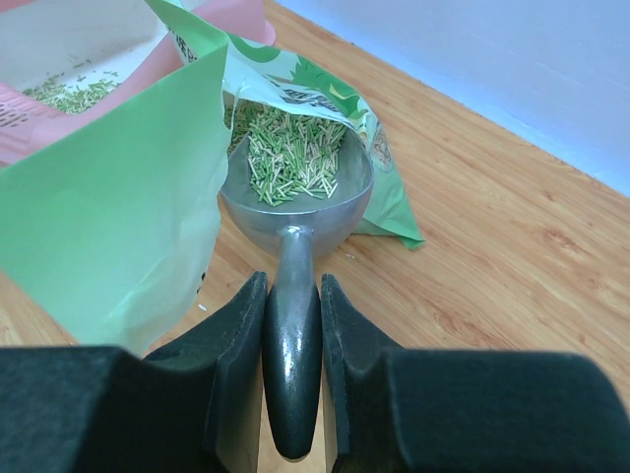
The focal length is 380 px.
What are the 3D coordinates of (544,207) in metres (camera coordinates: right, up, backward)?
(0.292, 0.033, -0.476)

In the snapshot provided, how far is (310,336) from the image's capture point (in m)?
0.114

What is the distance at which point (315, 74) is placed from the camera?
15.41 inches

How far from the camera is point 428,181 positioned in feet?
1.561

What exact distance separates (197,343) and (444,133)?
1.747 feet

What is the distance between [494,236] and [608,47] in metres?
0.275

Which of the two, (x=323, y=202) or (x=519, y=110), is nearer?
(x=323, y=202)

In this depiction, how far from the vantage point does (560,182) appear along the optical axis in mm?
510

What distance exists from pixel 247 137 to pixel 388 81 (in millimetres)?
443

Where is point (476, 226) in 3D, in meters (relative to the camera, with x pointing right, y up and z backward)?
(0.190, 0.009, -0.441)

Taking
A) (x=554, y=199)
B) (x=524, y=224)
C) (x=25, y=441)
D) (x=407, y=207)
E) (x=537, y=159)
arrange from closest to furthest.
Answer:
(x=25, y=441), (x=407, y=207), (x=524, y=224), (x=554, y=199), (x=537, y=159)

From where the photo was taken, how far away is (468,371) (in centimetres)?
3.3

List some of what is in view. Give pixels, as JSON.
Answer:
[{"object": "grey metal scoop", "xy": [296, 211]}]

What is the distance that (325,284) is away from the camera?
130 millimetres

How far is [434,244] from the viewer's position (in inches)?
16.39

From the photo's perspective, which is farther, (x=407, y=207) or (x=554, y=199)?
(x=554, y=199)

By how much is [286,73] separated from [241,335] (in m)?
0.334

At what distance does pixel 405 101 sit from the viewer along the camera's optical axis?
576 mm
